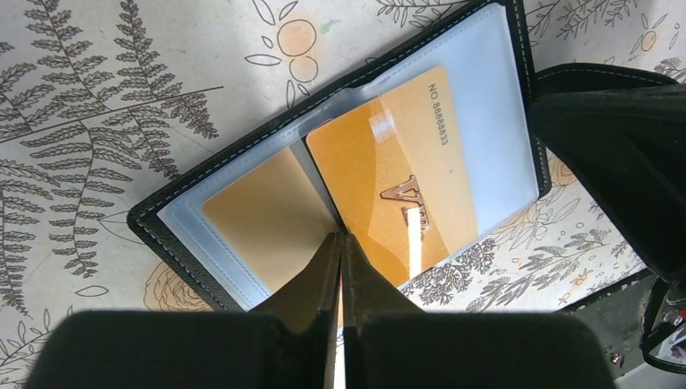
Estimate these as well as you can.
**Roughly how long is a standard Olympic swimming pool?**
An Olympic swimming pool is 50 metres long.

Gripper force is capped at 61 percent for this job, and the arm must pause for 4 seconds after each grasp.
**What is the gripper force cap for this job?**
61 percent

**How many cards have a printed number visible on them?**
One card has a visible printed number.

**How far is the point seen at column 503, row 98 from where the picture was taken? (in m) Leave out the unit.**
0.153

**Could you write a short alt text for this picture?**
A dark gripper reaches over an open card holder with orange and tan cards on a botanical-print surface.

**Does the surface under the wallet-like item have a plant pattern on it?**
Yes, it is decorated with leaves and other plant drawings.

